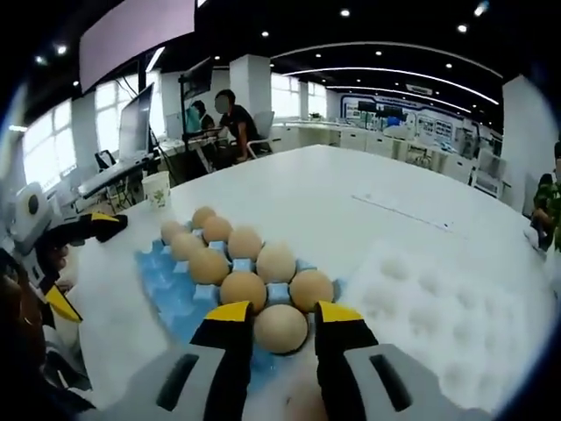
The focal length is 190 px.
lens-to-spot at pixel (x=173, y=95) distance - 3187 mm
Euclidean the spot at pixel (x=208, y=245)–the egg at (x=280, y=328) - 150 mm
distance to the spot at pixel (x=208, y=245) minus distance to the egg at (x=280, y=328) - 109 mm
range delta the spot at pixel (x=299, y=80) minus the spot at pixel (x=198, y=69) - 3859 mm
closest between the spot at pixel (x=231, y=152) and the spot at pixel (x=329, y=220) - the spot at pixel (x=329, y=220)
